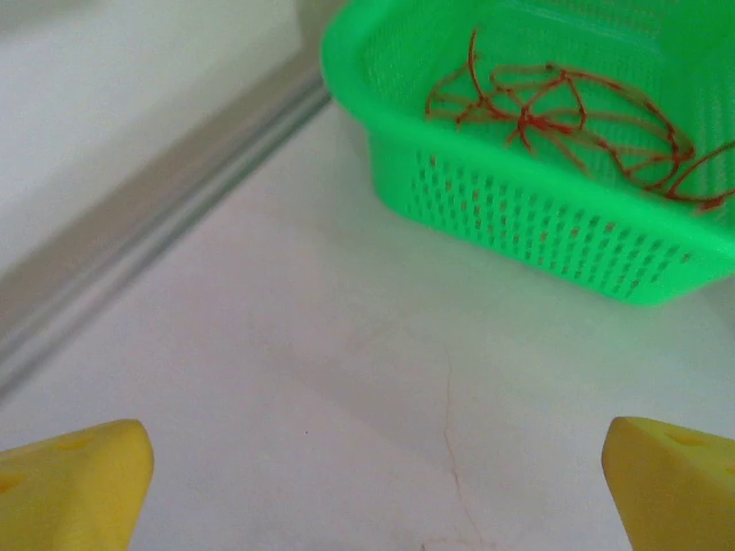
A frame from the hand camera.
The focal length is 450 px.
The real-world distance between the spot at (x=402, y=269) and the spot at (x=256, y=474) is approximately 0.132 m.
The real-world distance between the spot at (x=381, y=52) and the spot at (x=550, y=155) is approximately 0.145 m.
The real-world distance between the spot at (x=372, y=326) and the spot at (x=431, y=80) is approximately 0.219 m.
